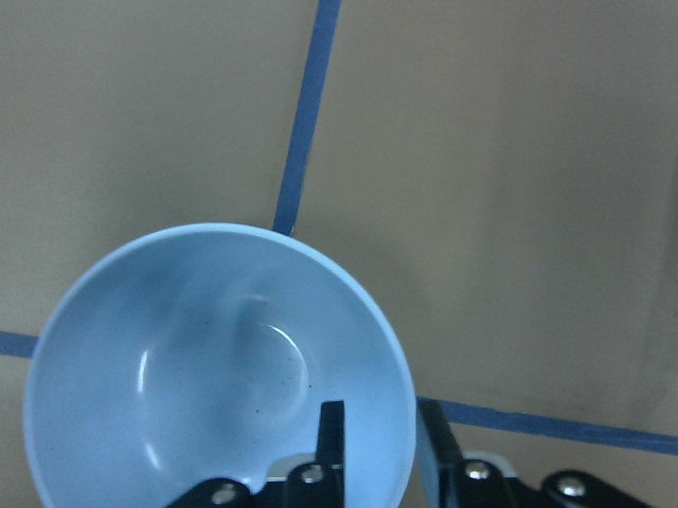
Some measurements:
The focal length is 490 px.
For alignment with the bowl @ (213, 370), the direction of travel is left.
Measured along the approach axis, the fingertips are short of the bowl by 5.2 centimetres.
